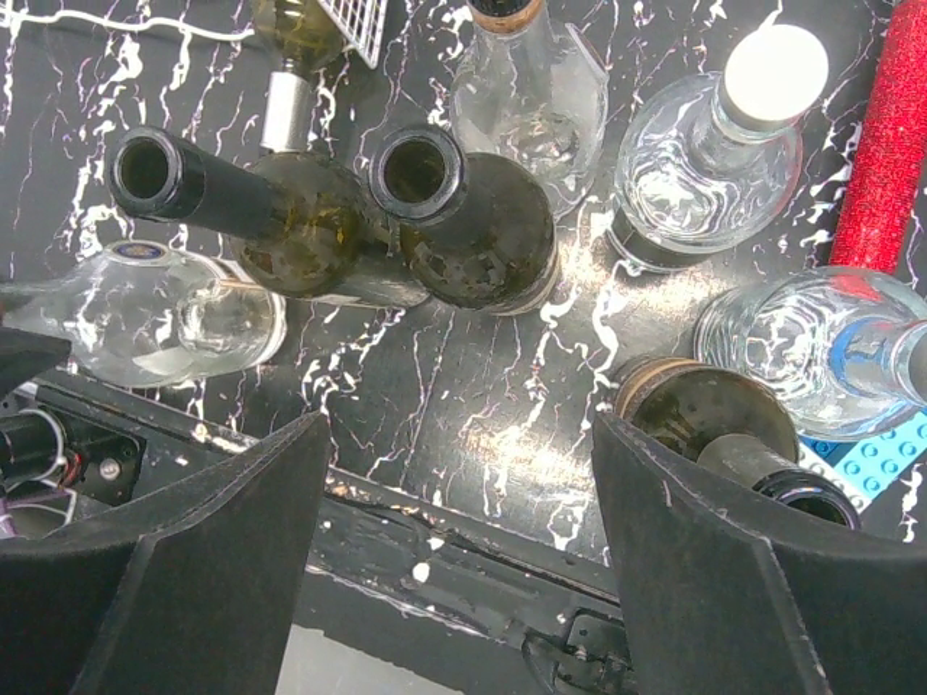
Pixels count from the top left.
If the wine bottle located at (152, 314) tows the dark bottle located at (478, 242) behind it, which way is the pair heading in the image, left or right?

left

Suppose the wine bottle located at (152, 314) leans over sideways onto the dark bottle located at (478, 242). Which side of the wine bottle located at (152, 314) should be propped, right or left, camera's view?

right

